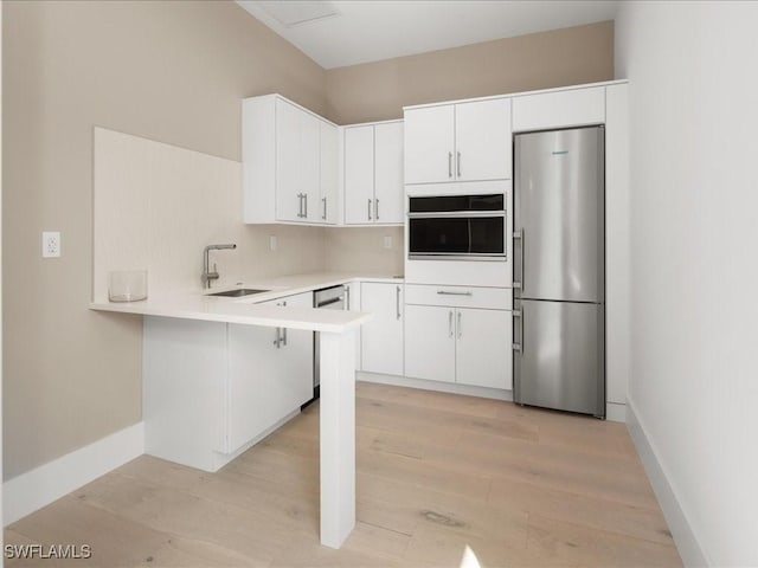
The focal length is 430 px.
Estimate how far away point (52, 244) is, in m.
1.948
